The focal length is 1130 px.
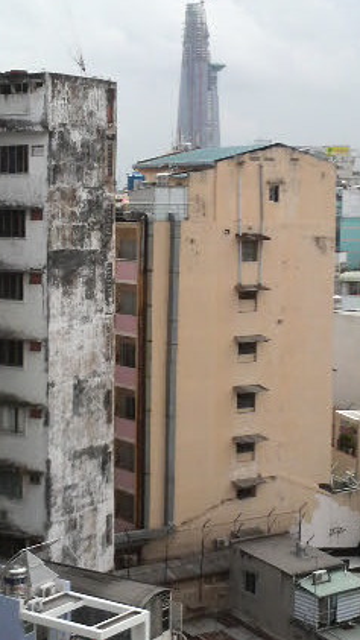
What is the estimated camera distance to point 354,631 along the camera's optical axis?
34473 mm

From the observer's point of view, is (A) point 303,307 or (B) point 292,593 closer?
(B) point 292,593

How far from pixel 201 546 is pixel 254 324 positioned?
26.1 ft

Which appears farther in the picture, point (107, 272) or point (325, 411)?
point (325, 411)

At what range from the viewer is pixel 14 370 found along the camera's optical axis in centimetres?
3198

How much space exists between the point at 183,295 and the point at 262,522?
8.88 meters

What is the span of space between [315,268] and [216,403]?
6552 mm

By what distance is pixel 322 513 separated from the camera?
4020 centimetres

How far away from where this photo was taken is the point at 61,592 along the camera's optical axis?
84.9 feet

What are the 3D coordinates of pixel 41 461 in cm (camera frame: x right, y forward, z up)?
(-390, 3182, -399)

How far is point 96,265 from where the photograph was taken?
32.9 metres

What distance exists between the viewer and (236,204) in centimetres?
3935

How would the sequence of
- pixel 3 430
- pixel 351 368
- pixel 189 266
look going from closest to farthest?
pixel 3 430
pixel 189 266
pixel 351 368

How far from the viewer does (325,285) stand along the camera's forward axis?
42.3 m

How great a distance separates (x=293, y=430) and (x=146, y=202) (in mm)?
10225

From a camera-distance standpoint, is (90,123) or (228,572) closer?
(90,123)

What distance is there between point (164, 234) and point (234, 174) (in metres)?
3.60

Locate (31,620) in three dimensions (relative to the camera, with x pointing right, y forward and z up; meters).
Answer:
(-3.20, 24.21, -6.47)

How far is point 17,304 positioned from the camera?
3173 centimetres

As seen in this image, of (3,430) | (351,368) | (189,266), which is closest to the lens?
(3,430)

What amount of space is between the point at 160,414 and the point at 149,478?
7.09 ft

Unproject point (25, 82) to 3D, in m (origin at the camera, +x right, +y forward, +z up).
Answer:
(-4.27, 31.10, 6.54)

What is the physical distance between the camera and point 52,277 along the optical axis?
3145 cm
